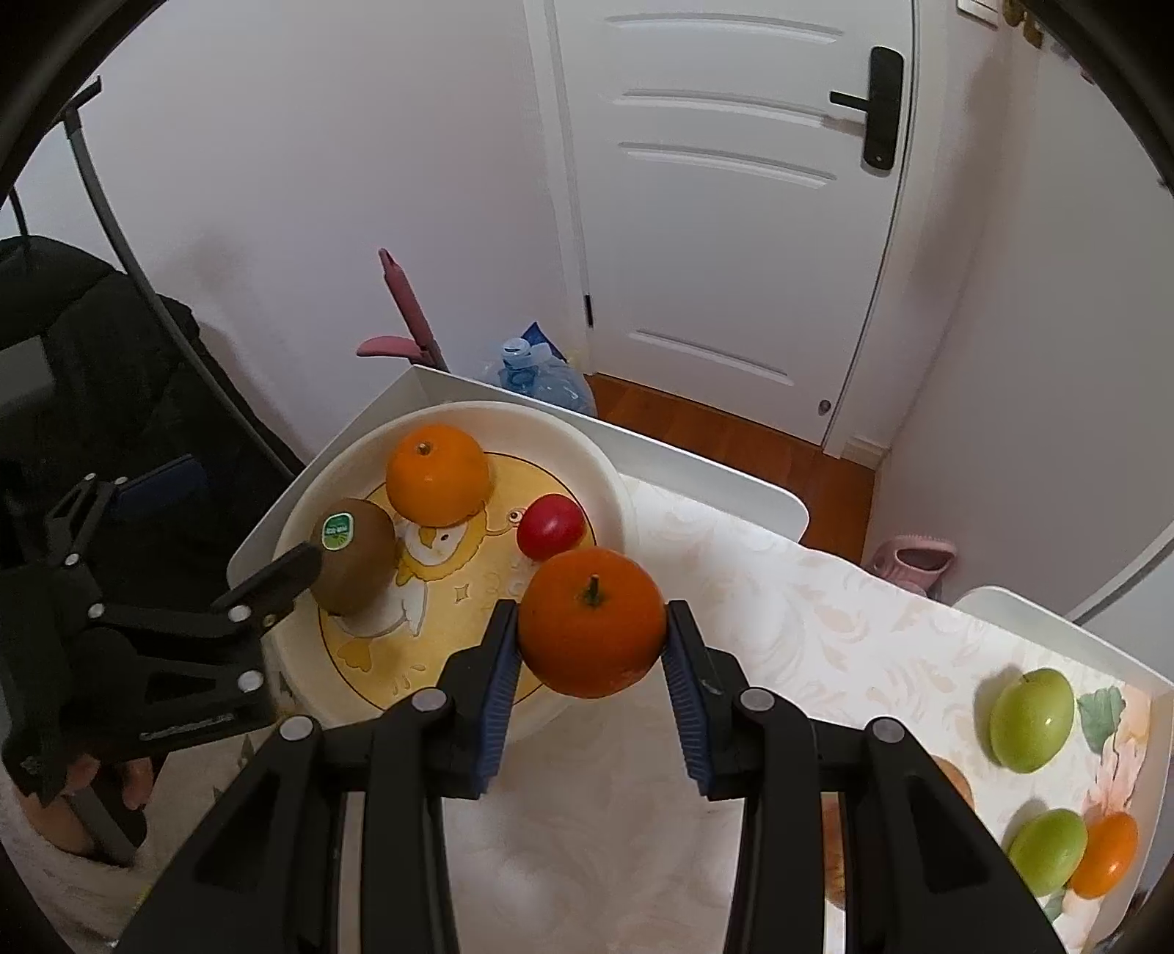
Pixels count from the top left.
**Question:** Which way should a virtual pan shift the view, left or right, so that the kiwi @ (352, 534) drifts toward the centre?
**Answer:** left

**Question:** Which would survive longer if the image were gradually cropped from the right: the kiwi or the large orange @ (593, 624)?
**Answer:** the kiwi

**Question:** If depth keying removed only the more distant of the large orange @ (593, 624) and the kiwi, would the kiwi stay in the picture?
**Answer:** no

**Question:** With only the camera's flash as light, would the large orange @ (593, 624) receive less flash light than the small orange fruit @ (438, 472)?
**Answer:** no

